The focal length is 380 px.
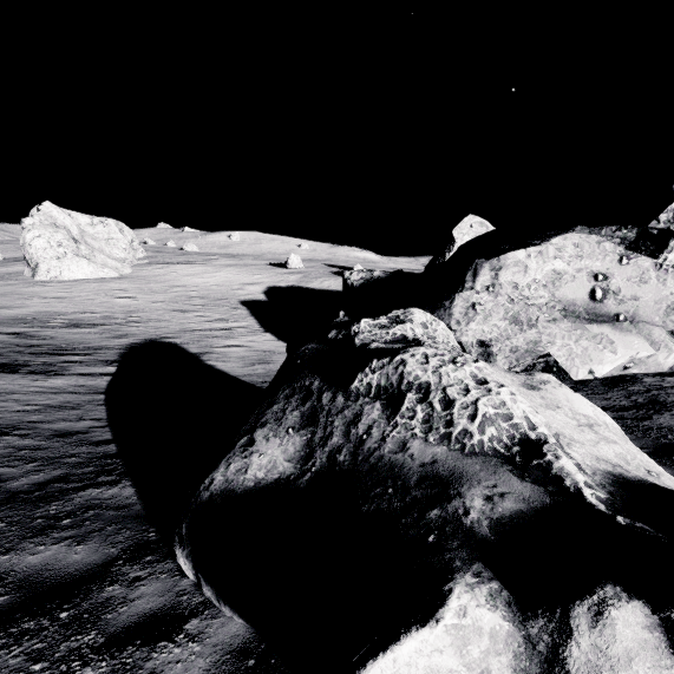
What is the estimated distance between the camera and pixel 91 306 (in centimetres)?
2837

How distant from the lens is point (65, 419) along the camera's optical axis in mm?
9524

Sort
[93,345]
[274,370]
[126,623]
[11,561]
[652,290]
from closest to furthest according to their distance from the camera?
[126,623] < [11,561] < [652,290] < [274,370] < [93,345]

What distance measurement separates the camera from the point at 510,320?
1342cm

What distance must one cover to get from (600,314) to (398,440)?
12.7m

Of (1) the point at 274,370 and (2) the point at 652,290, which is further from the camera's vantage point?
(1) the point at 274,370

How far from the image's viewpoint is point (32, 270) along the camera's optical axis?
38603mm

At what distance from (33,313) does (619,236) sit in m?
31.4

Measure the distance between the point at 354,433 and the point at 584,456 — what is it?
1.91 m

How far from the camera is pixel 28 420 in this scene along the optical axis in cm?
932

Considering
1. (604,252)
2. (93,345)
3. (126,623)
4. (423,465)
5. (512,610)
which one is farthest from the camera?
(93,345)

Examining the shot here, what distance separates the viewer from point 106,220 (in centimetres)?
5033

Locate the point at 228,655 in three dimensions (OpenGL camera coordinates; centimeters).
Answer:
(-88, -259, -300)

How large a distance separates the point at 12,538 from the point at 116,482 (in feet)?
5.46

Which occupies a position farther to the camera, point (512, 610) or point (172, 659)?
point (172, 659)

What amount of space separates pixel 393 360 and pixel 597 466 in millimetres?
1870

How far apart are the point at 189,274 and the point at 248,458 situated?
4142cm

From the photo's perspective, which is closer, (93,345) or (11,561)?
(11,561)

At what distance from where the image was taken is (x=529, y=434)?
288 centimetres

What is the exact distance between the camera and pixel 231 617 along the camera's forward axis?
3.38 m

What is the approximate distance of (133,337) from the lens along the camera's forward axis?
22.0m

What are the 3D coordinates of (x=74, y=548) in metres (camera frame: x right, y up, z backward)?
(-2.97, -2.42, -4.32)

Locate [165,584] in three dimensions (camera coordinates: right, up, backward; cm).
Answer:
(-172, -251, -378)
